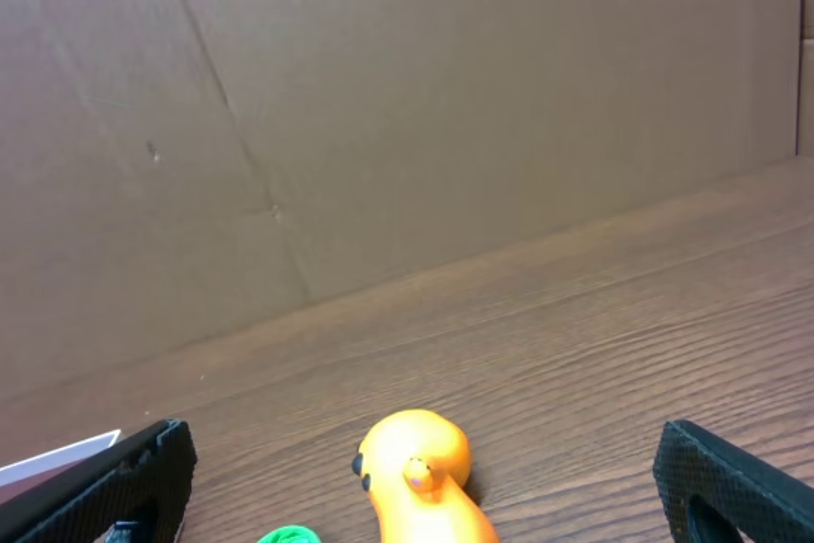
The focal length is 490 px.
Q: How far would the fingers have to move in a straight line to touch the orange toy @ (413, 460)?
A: approximately 16.5 cm
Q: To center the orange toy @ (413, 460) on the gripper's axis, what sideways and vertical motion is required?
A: 0.3 cm to the left, 12.0 cm down
